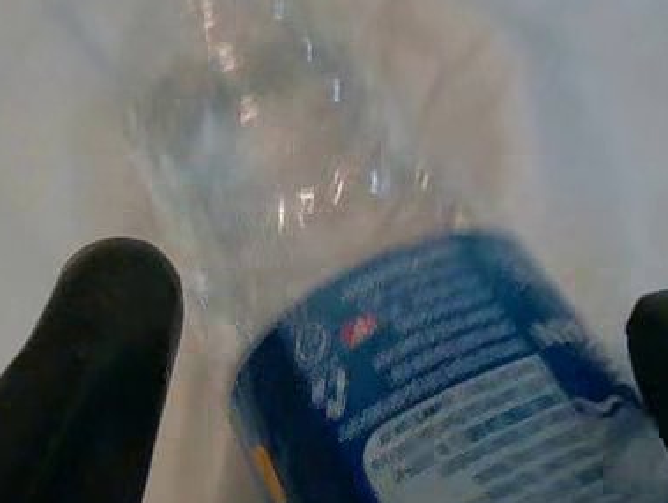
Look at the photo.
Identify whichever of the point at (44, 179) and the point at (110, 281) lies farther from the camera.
The point at (44, 179) lies farther out.
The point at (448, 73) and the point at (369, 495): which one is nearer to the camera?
Going with the point at (369, 495).
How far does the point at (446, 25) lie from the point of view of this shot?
It's 0.198 meters away.
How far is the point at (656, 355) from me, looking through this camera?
Maybe 0.094 meters.
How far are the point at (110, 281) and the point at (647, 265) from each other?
Approximately 0.121 meters.
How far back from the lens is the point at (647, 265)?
I'd estimate 0.158 meters.
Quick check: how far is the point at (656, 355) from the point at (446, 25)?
My estimate is 0.129 meters.
